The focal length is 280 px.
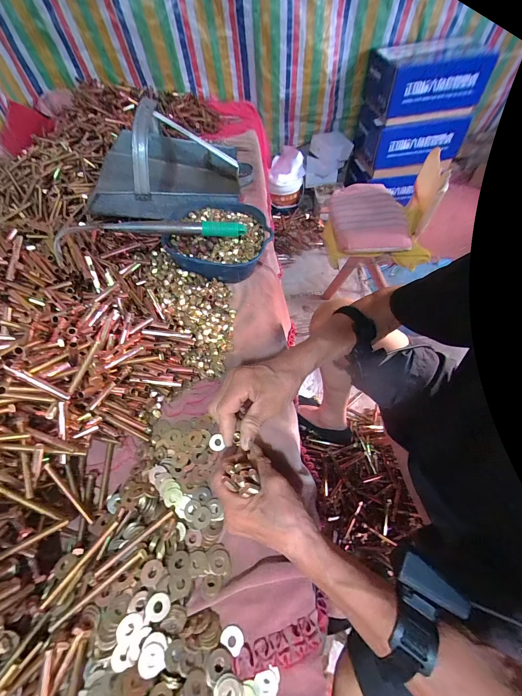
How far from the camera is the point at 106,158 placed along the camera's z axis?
821mm

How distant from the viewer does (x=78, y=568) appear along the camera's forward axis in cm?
32.4

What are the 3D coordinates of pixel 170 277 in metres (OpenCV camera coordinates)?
(-0.186, -0.145, 0.575)

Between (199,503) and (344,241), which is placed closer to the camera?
(199,503)

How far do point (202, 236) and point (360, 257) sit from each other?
67.7 cm

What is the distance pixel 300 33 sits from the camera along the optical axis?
123.9cm

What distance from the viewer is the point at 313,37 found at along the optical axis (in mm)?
1275

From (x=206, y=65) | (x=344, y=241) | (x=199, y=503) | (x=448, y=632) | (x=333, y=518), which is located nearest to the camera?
(x=448, y=632)

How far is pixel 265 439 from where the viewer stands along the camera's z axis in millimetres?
433

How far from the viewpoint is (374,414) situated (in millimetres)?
914

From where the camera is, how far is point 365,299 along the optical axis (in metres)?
0.444

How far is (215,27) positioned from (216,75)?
142 millimetres

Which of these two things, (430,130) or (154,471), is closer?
(154,471)

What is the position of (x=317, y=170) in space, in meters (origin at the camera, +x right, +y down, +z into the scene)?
(0.311, -0.980, 1.547)

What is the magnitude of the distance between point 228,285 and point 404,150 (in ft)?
4.222

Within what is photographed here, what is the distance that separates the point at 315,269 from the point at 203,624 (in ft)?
4.155

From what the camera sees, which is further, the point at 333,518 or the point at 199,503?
the point at 333,518

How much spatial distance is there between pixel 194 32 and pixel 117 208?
1.072 metres

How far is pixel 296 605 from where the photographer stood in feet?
1.084

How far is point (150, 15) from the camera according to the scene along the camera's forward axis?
39.60 inches

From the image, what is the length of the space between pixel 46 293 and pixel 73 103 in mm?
949

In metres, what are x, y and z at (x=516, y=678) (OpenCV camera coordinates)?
(0.220, 0.285, 0.241)

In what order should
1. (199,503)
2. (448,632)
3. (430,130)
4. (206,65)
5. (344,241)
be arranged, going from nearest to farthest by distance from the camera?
(448,632) < (199,503) < (344,241) < (206,65) < (430,130)
